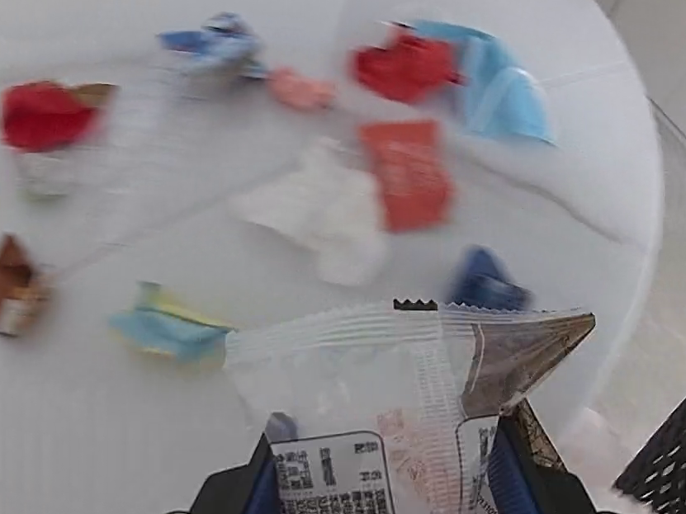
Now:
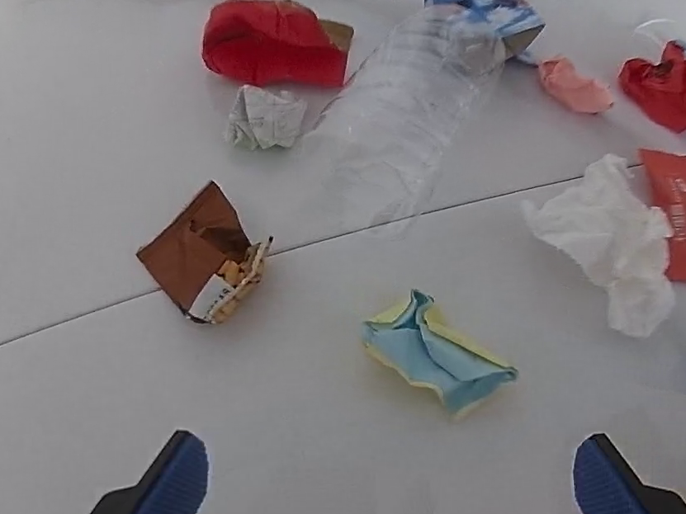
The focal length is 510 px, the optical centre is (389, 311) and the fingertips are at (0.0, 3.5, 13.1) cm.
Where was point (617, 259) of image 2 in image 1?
[324, 223]
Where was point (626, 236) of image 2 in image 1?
[331, 203]
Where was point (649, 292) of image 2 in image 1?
[357, 245]
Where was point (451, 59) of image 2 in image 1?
[187, 93]
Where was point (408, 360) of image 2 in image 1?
[143, 335]
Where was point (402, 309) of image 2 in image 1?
[137, 298]
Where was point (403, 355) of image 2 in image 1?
[139, 331]
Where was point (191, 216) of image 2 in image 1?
out of view
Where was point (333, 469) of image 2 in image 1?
[108, 427]
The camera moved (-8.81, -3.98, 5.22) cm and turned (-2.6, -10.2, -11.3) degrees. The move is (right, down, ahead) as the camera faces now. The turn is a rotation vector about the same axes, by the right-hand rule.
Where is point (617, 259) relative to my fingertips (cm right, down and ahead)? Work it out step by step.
Match in image 1: (324, 223)
Lens distortion: too large to triangulate
Estimated depth ≈ 23.0 cm
Right of the camera ≈ 11.1 cm
Down from the camera ≈ -2.5 cm
From the fingertips = (right, down, depth) - fingertips = (11.1, -2.5, 23.0) - (0.0, 3.5, 13.1) = (11.1, -6.0, 9.9) cm
If I closed now, would that point be between the fingertips? no
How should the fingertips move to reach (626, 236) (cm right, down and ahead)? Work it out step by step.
Match in image 1: (331, 203)
Lens distortion: too large to triangulate
Estimated depth ≈ 23.2 cm
Right of the camera ≈ 11.8 cm
Down from the camera ≈ -3.7 cm
From the fingertips = (right, down, depth) - fingertips = (11.8, -3.7, 23.2) - (0.0, 3.5, 13.1) = (11.8, -7.2, 10.1) cm
If I closed now, would that point be between the fingertips? no
